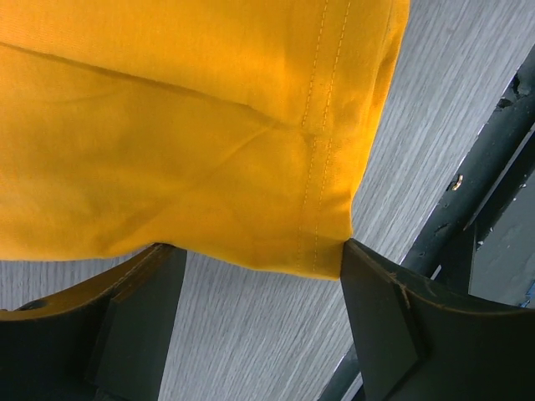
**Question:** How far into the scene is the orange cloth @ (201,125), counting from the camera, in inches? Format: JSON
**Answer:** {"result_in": 5.0}

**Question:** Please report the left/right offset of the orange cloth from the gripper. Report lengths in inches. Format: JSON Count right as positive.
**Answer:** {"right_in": -0.9}

